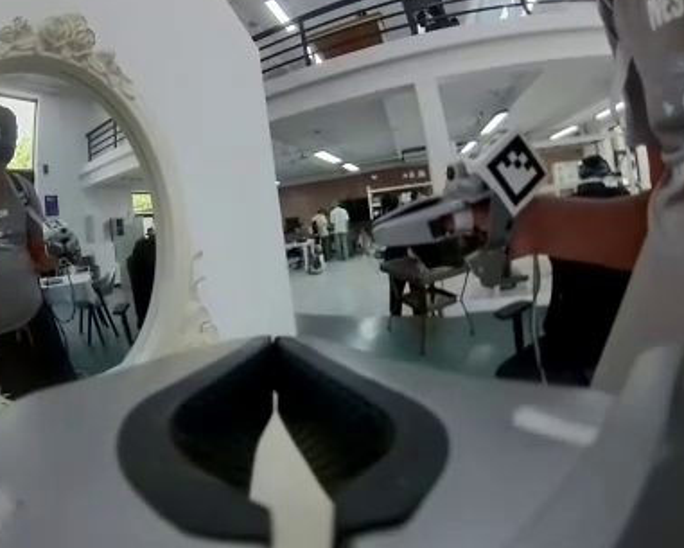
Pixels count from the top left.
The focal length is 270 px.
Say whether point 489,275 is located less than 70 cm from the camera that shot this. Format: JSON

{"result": true}

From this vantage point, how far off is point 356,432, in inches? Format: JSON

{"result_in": 3}

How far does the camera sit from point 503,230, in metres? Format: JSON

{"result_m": 0.26}

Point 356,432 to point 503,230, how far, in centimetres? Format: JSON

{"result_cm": 26}

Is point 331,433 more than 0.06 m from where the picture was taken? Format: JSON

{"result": true}

